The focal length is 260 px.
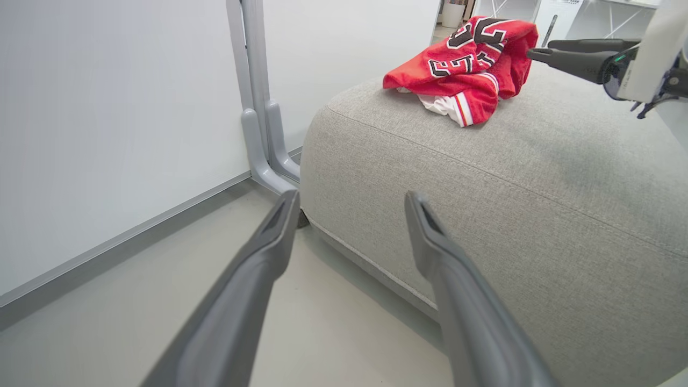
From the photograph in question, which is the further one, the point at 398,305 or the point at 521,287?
the point at 398,305

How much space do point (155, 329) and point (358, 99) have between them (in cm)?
48.9

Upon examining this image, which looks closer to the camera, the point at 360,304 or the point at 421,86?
the point at 421,86

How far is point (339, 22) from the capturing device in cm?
68.5

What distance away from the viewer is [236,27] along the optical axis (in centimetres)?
48.9

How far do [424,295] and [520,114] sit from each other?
10.98 inches

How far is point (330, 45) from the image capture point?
0.696m

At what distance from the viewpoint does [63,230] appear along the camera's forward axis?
39.5cm

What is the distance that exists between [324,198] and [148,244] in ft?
1.317

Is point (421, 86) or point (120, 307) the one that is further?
point (120, 307)

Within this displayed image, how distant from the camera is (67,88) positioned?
0.333 metres

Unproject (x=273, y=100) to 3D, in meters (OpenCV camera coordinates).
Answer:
(-0.168, -0.203, 0.626)

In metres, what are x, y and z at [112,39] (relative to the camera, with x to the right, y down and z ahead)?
(-0.326, -0.207, 0.352)

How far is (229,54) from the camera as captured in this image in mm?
500

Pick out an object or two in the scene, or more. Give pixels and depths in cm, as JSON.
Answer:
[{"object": "grey metal post", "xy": [258, 107], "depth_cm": 60.2}, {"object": "jersey", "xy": [461, 69], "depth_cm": 32.5}]

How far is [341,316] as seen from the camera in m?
0.464

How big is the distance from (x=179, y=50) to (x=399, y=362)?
620 mm

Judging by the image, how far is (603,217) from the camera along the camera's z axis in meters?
0.238
